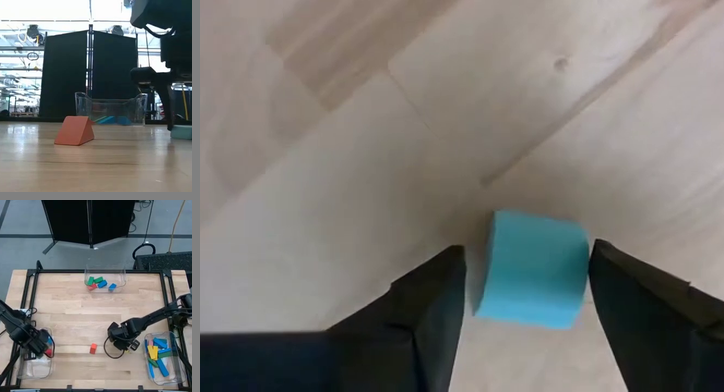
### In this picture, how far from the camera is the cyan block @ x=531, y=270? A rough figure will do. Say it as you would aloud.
ten centimetres

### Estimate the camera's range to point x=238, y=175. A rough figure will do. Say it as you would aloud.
eleven centimetres

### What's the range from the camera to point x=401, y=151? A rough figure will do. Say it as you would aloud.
eleven centimetres

